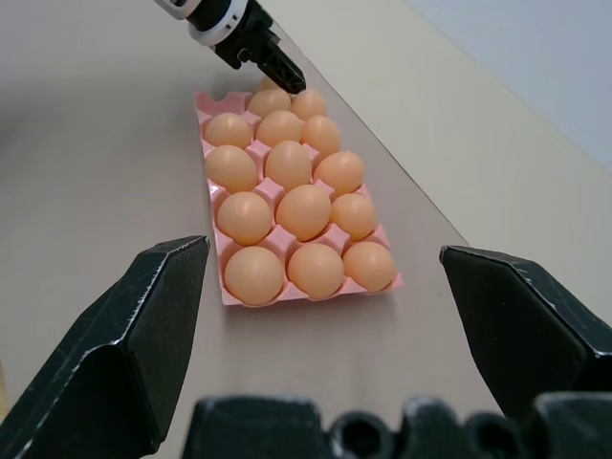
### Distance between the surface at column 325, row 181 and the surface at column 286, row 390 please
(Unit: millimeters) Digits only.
169

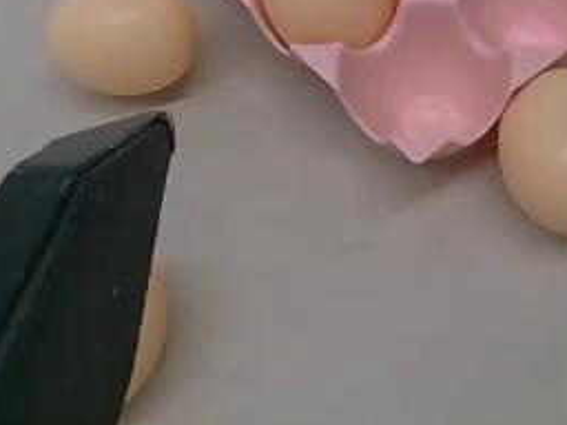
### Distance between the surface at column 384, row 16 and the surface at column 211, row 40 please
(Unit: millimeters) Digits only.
67

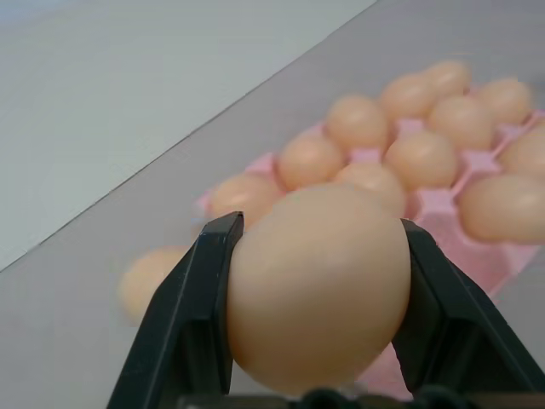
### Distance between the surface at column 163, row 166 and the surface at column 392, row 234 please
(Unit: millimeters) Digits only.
201

